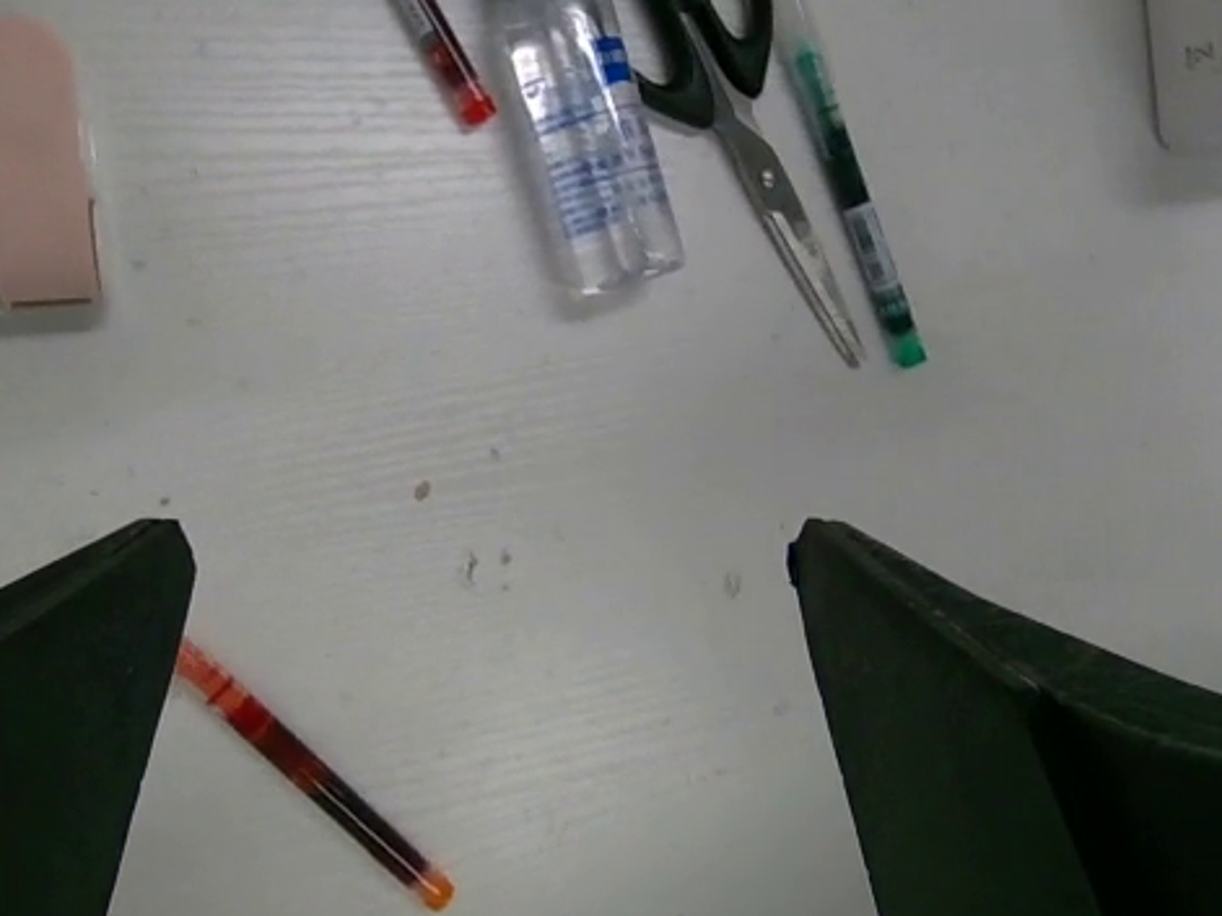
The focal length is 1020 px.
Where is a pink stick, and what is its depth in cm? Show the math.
Location: (35, 162)
Edges: (21, 17), (45, 307)
Apparent span = sqrt((45 - 21)^2 + (307 - 17)^2) = 291 px
Actual span ≈ 6.4 cm
Depth = focal length * actual span / apparent span = 1020 * 6.4 / 291 = 22.4 cm
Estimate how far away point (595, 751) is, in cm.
31.4
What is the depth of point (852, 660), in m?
0.128
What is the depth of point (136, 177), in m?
0.265
